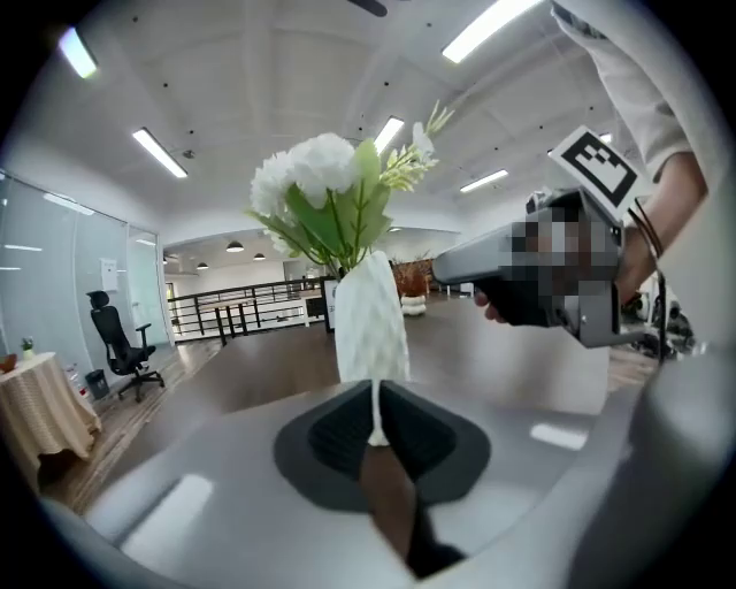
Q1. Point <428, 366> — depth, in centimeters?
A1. 31.8 cm

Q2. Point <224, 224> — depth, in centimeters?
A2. 262.0 cm

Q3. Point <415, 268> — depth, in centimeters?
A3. 69.2 cm

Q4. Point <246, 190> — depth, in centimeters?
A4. 269.5 cm

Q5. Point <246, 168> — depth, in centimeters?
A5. 261.3 cm

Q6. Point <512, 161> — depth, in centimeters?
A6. 270.7 cm

